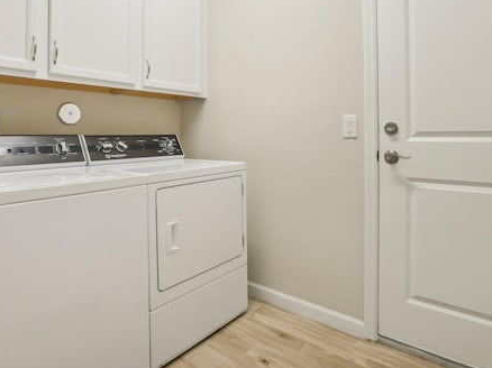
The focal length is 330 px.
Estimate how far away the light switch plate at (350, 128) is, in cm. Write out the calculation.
Endpoints: (350, 114), (349, 138)
Physical size ≈ 12.9 cm
Apparent size = √((350 - 349)² + (138 - 114)²) = 24 px
Depth = focal length · physical size / apparent size = 330 · 12.9 / 24 = 177.4 cm
